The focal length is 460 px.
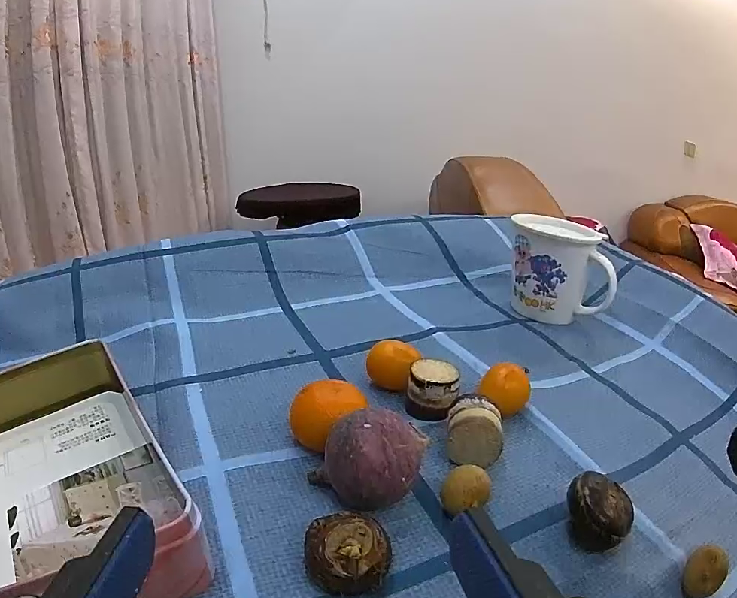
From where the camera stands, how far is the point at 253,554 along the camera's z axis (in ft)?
0.611

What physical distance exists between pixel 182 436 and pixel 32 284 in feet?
0.978

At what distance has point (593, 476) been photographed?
0.684 feet

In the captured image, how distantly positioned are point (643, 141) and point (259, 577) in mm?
3077

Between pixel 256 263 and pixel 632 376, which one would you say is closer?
pixel 632 376

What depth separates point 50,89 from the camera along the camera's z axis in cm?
108.8

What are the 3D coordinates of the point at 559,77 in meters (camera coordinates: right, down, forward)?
(1.147, -1.340, 2.345)

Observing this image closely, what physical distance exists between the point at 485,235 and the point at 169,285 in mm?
393

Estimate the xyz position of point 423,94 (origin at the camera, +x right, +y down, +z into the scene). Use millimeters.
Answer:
(345, -1187, 2476)

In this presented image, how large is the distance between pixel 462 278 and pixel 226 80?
247.1 cm

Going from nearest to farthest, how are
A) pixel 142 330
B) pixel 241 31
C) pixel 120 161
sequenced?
pixel 142 330 < pixel 120 161 < pixel 241 31

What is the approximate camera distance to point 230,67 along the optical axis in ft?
7.908

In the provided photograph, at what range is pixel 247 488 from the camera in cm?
22.7

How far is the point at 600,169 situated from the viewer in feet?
8.204

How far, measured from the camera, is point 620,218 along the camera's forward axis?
8.461 feet

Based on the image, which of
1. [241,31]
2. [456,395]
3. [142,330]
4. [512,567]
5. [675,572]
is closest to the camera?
[512,567]

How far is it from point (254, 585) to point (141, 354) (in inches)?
10.15

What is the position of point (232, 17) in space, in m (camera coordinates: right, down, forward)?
(-0.706, -1.712, 2.291)

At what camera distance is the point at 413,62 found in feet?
7.891

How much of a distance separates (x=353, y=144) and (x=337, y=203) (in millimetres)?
607

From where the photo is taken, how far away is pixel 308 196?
2243mm

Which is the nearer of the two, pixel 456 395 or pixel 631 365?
pixel 456 395

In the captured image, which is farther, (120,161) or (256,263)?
(120,161)
